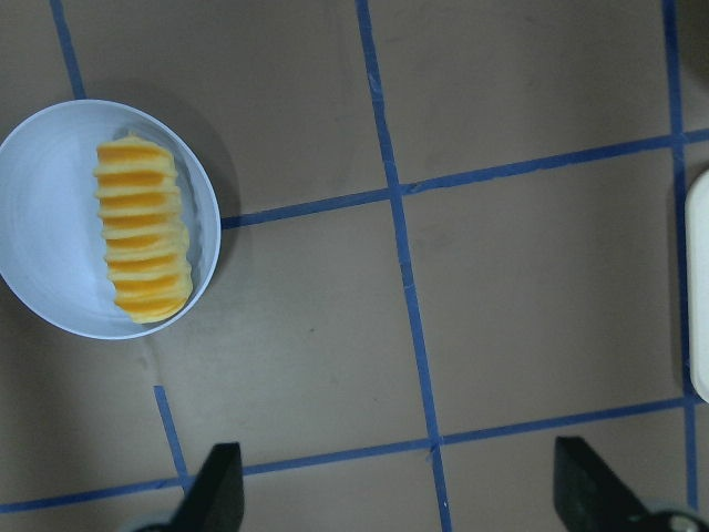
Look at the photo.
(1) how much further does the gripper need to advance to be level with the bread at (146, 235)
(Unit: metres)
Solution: 0.256
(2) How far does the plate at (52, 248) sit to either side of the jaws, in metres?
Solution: 0.280 left
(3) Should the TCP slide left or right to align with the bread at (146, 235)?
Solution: left
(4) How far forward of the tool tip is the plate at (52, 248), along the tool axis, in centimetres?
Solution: 29.7
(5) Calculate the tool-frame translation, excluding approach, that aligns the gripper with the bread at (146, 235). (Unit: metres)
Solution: 0.180 left and 0.054 up
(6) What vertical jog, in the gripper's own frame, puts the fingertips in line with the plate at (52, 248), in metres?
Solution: 0.040 up
